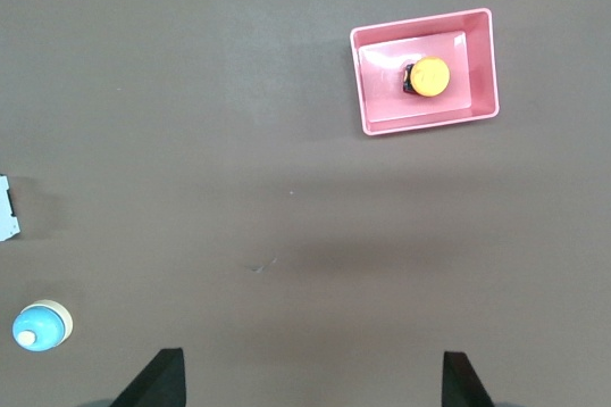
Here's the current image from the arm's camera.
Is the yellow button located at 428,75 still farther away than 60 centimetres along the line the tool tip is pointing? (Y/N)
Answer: N
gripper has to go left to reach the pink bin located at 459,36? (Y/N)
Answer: N
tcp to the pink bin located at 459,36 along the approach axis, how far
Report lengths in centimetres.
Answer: About 37 centimetres.
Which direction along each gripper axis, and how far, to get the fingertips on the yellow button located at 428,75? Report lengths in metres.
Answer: Using the gripper's own axes, the move from the fingertips to the yellow button located at 428,75 is 0.10 metres right, 0.15 metres up and 0.30 metres forward.
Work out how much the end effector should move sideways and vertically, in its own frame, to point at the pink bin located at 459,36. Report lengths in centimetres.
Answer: The alignment correction needed for the pink bin located at 459,36 in the end effector's frame is 14 centimetres right and 21 centimetres up.
